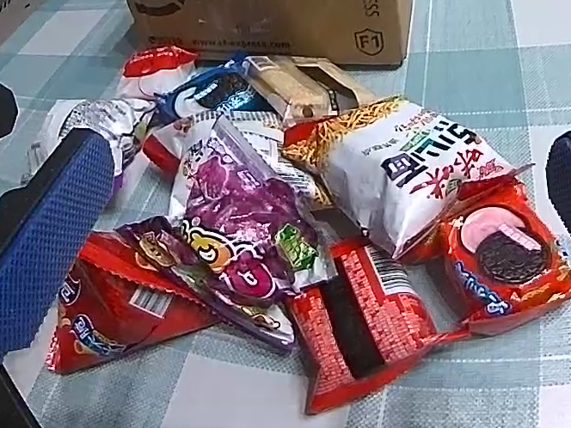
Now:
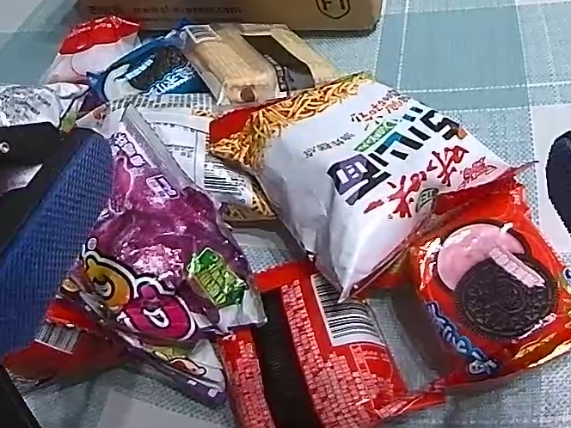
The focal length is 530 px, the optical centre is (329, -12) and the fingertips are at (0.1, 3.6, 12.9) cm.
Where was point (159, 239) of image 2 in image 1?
[252, 216]
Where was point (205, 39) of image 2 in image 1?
[267, 68]
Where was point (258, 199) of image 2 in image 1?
[319, 192]
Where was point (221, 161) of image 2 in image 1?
[290, 161]
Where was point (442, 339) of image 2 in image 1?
[466, 289]
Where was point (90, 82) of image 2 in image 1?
[159, 101]
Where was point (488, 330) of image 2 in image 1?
[500, 279]
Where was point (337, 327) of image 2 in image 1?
[388, 282]
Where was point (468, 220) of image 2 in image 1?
[483, 204]
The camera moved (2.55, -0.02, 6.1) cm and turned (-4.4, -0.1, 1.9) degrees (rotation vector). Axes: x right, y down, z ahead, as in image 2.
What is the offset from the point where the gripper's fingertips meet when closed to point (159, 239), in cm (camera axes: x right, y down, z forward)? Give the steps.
Same point in image 1: (252, 216)
Lens distortion: too large to triangulate
Depth by eye ≈ 14.8 cm
Right of the camera ≈ -5.4 cm
Down from the camera ≈ 8.0 cm
From the fingertips = (right, down, depth) − fingertips = (-5.4, 8.0, 14.8) − (0.1, 3.6, 12.9) = (-5.5, 4.4, 1.9) cm
Would the fingertips close on that exact spot? no
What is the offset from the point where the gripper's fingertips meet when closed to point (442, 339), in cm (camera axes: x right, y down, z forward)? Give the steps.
Same point in image 1: (466, 289)
Lens distortion: too large to triangulate
Depth by eye ≈ 12.9 cm
Right of the camera ≈ 3.4 cm
Down from the camera ≈ 10.4 cm
From the fingertips = (right, down, depth) − fingertips = (3.4, 10.4, 12.9) − (0.1, 3.6, 12.9) = (3.3, 6.8, 0.0) cm
Would the fingertips close on that exact spot? no
